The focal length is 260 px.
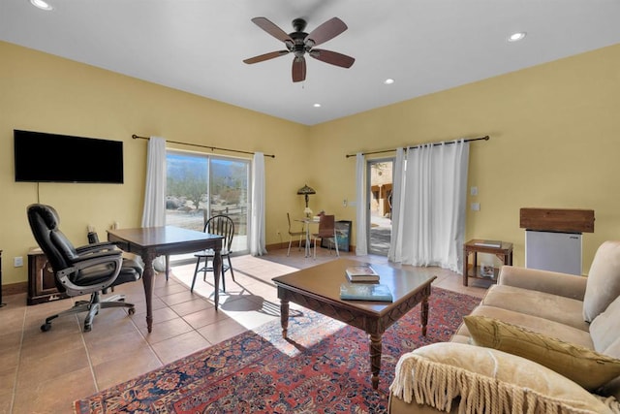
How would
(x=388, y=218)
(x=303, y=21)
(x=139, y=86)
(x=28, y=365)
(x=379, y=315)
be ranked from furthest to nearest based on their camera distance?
1. (x=388, y=218)
2. (x=139, y=86)
3. (x=303, y=21)
4. (x=28, y=365)
5. (x=379, y=315)

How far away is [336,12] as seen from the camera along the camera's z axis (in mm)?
2502

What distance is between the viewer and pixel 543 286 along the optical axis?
2.04 meters

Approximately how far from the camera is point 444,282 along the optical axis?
11.9 feet

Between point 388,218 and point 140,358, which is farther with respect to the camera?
point 388,218

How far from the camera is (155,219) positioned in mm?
4039

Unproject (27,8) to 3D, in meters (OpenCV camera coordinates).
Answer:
(-2.65, -1.86, 2.47)

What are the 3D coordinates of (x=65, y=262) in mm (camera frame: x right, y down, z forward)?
(-2026, 457, 2186)

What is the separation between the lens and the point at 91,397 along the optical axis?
61.5 inches

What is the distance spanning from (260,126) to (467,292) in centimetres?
464

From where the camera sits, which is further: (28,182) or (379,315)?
(28,182)

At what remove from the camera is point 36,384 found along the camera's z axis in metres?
1.66

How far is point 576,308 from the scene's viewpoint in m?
1.71

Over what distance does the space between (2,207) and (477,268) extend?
20.7 feet

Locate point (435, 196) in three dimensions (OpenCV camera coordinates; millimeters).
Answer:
(2076, -176, 4367)

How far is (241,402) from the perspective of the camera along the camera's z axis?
4.99ft

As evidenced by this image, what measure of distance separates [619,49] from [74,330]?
20.6 ft

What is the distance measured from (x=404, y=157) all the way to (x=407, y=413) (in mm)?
4405

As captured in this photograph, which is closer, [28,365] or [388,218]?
[28,365]

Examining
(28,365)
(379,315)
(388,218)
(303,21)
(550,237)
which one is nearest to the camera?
(379,315)

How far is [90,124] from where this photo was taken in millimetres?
3590

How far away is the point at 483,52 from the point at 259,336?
404cm

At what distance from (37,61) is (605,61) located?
675cm
